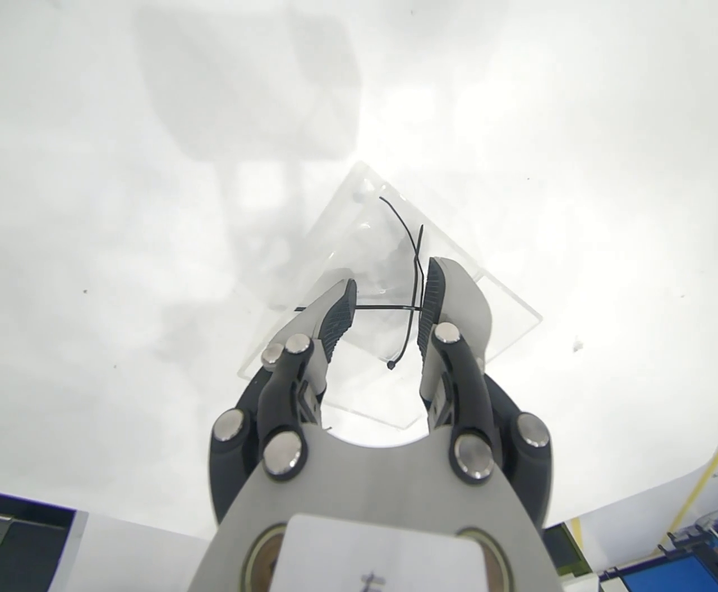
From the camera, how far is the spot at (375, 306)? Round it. 6 in
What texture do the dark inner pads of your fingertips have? Ridged, with fine grooves
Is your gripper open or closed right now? Open
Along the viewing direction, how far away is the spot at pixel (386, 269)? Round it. 5 in
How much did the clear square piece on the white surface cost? I can't tell its price from a photo.
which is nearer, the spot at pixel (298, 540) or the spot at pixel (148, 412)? the spot at pixel (298, 540)
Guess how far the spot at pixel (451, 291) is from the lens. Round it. 4 in
